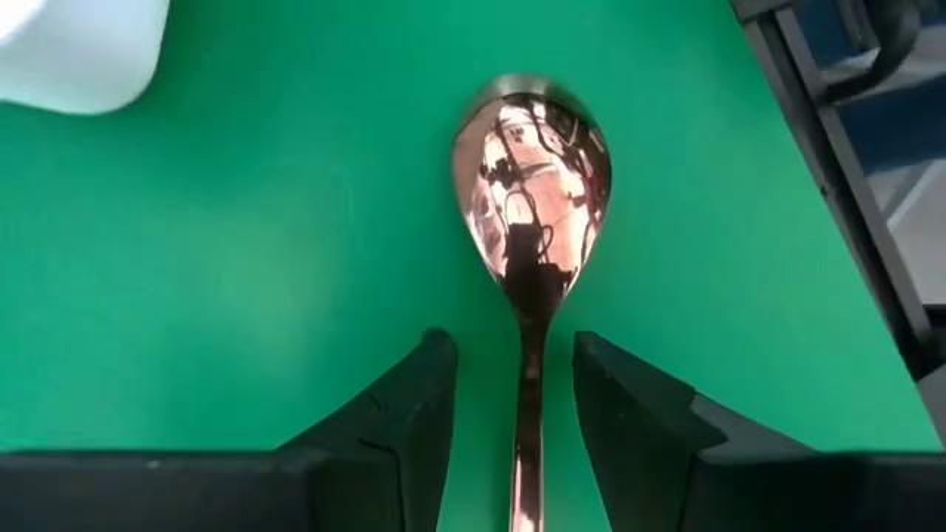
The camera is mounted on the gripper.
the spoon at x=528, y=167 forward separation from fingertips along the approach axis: 0.3 in
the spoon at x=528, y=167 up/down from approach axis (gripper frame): up: 1.6 in
